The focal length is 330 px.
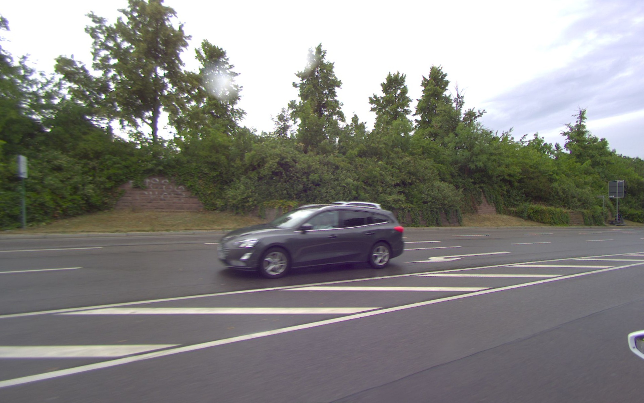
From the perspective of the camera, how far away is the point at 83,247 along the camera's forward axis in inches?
385

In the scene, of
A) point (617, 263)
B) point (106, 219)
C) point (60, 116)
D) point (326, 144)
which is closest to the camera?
point (617, 263)

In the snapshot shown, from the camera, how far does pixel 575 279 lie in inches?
268

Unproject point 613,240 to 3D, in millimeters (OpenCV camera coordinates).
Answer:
(13588, 1675, 15544)

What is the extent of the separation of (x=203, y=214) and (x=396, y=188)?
1180cm

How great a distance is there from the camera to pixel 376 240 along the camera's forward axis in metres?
7.92

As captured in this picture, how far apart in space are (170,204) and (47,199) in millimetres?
5153

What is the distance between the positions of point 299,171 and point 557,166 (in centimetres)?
2669

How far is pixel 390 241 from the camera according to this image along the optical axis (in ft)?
27.0

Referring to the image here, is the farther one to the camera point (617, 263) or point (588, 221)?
point (588, 221)

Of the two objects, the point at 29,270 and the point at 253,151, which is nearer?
the point at 29,270

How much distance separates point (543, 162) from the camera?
3184cm

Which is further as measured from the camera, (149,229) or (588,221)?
(588,221)

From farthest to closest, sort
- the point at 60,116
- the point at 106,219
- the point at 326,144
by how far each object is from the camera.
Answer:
1. the point at 326,144
2. the point at 60,116
3. the point at 106,219

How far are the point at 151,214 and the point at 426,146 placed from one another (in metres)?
18.7

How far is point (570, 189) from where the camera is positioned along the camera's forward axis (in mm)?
30932

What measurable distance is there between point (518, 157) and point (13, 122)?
37.3 m

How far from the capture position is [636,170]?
40.6 m

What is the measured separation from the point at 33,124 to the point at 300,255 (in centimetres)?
1822

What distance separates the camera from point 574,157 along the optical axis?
1472 inches

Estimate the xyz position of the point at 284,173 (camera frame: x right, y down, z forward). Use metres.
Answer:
(-2.23, -1.61, 18.45)

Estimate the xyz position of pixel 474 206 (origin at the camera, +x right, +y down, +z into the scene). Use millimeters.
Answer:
(12207, 206, 26870)

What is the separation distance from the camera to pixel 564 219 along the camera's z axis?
1142 inches
